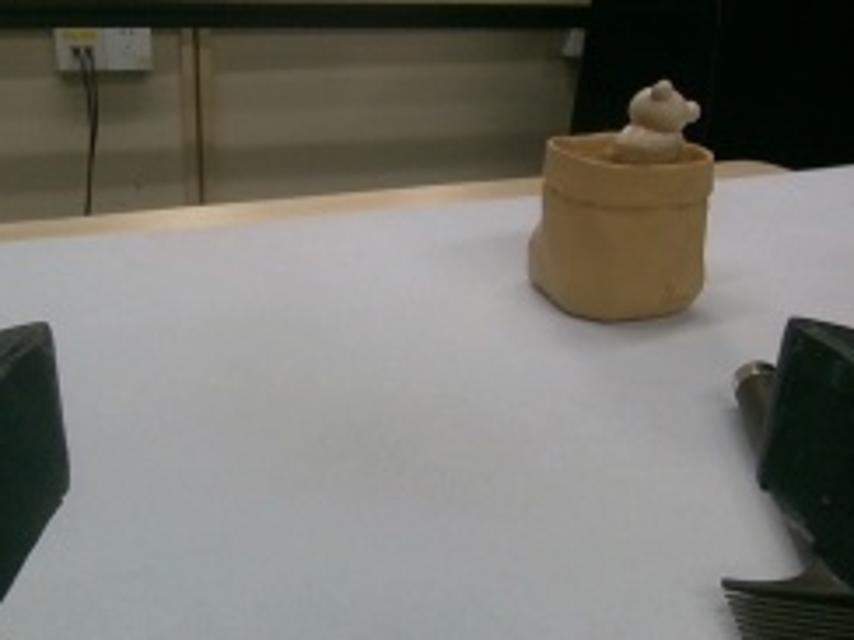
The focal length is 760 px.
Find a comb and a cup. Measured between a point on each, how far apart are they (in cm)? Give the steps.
Comb: at (820, 638), depth ≈ 19.8 cm
Cup: at (621, 222), depth ≈ 34.0 cm
Difference across the image ≈ 12.5 cm
Depth difference = 34.0 - 19.8 = 14.2 cm
Distance = √(difference across the image² + depth difference²) = √(12.5² + 14.2²) = 18.9 cm
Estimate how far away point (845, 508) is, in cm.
7.9
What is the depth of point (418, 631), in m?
0.201
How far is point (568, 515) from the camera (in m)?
0.244
